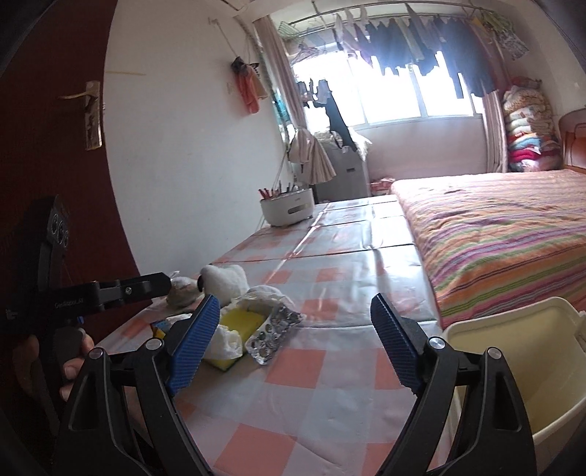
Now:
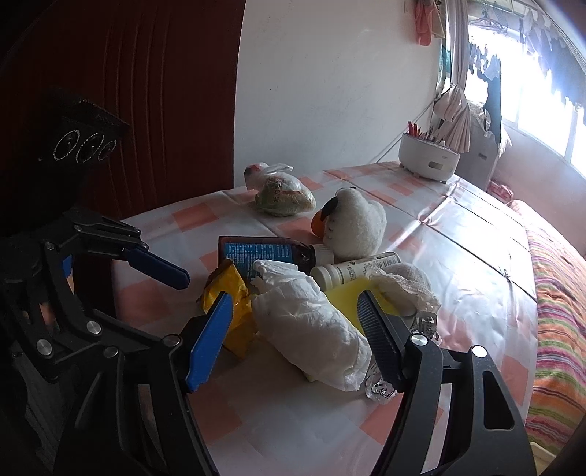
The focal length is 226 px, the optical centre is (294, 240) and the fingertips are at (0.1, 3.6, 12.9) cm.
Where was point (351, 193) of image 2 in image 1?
[206, 267]
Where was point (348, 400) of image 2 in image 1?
[251, 371]
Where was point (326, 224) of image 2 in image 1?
[203, 292]
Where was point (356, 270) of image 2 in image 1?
[229, 307]
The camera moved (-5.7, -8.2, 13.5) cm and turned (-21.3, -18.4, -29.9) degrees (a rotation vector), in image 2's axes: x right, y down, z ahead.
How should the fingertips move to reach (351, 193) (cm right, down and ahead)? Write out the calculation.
Match in image 1: (206, 267)
Lens distortion: too large to triangulate
Depth ≈ 21.0 cm
Right of the camera ≈ 5.5 cm
Down from the camera ≈ -4.5 cm
Offset = (right, down, depth) - fingertips = (5.5, -4.5, 21.0) - (0.1, 3.6, 12.9) = (5.4, -8.1, 8.1) cm
Would the fingertips close on that exact spot? no
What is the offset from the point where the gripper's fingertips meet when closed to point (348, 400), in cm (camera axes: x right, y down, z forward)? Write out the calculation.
Match in image 1: (251, 371)
Lens distortion: too large to triangulate
Depth ≈ 13.2 cm
Right of the camera ≈ 4.0 cm
Down from the camera ≈ 11.8 cm
Offset = (right, down, depth) - fingertips = (4.0, 11.8, 13.2) - (0.1, 3.6, 12.9) = (3.9, 8.2, 0.3) cm
Would the fingertips close on that exact spot? no
